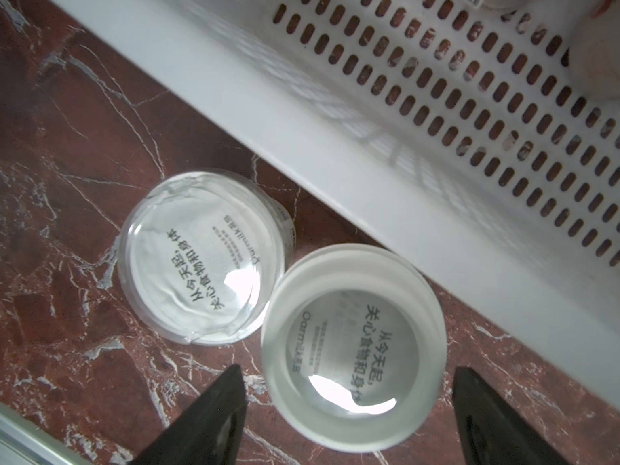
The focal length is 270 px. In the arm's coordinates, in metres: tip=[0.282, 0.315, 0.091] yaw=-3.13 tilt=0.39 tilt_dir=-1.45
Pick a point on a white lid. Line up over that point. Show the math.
White lid: at (355, 349)
Going straight down, the gripper lands at: (349, 362)
Gap right in the image ≈ 0.002 m
Gap up in the image ≈ 0.006 m
Image right, in the arm's axes = (cos(yaw), sin(yaw)) = (cos(-3.13), sin(-3.13)) = (-1.000, -0.012)
Image up, in the arm's axes = (-sin(yaw), cos(yaw)) = (0.012, -1.000)
Move = gap right × image right + gap up × image up = 0.002 × (-1.000, -0.012) + 0.006 × (0.012, -1.000) = (-0.002, -0.006) m
New position = tip + move = (0.282, 0.315) + (-0.002, -0.006) = (0.280, 0.309) m
Distance to move = √((-0.002)² + (-0.006)²) = 0.006 m
Already lined up (within 0.02 m)? 0.006 < 0.02, so yes
